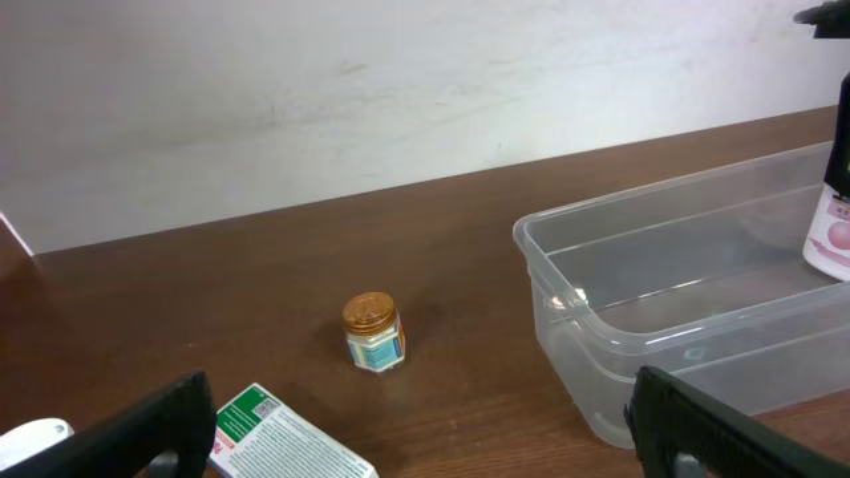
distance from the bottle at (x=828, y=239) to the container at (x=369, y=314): 34.8 centimeters
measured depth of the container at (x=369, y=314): 31.4 centimeters
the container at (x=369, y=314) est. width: 4.0 centimeters
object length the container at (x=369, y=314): 6.0 centimeters
